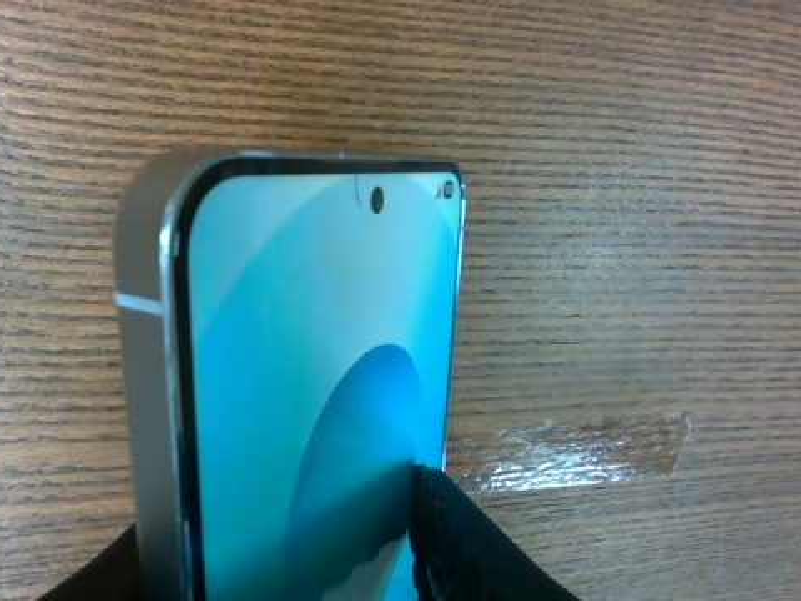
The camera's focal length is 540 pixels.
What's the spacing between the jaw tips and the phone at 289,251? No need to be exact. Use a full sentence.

The Euclidean distance from the gripper fingertips to the phone at 289,251 is 0.05 metres.

